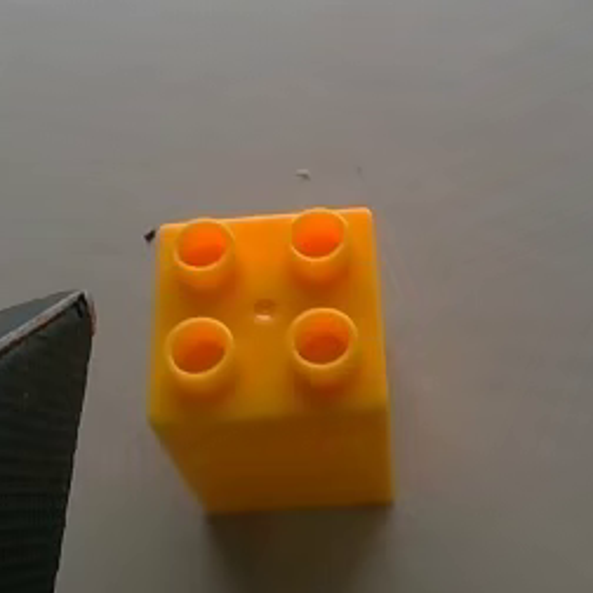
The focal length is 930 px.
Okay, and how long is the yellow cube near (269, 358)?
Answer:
4.8 centimeters.
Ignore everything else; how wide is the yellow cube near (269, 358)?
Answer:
3.1 centimeters.
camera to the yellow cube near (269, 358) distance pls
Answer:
12.5 centimeters.
